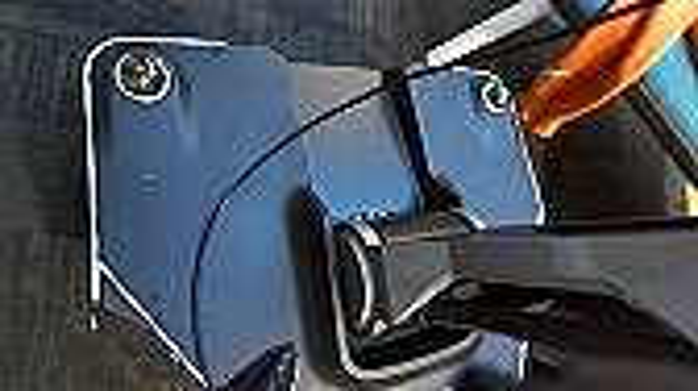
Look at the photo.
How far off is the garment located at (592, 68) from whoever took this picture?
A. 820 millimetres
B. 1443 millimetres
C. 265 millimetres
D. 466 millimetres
A. 820 millimetres
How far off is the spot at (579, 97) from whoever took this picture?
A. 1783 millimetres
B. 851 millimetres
B. 851 millimetres
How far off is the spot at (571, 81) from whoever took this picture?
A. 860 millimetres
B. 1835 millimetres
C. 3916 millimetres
A. 860 millimetres
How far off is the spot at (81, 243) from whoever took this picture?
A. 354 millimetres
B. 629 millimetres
B. 629 millimetres
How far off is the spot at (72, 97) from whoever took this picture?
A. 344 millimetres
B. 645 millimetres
B. 645 millimetres
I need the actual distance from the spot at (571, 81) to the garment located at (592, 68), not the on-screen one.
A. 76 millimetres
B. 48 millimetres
B. 48 millimetres
